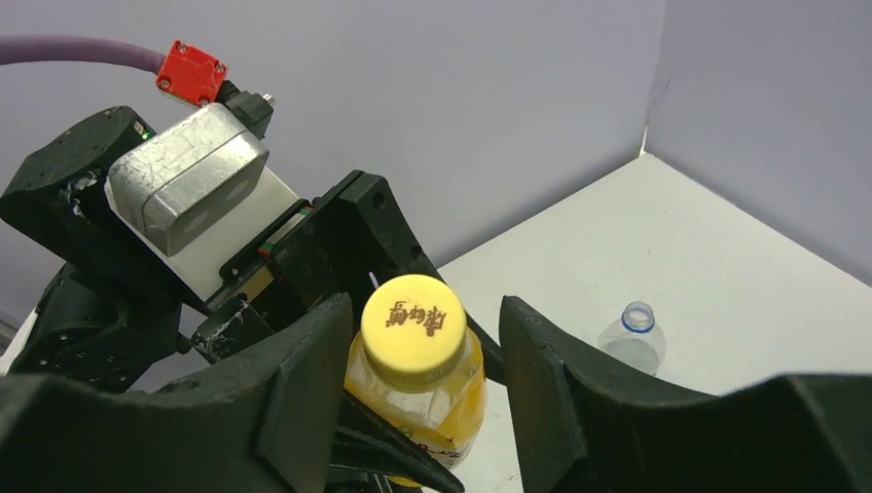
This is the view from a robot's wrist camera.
Question: If the photo were cut along a vertical line running between the bottle at (630, 341) and the yellow cap at (412, 320), which piece would hold the bottle at (630, 341), the right or left one?
Answer: right

Question: To push the yellow cap at (412, 320) toward the bottle at (630, 341), should I put my hand on the right or left side of the yellow cap at (412, 320), as seen from the camera?
Answer: left

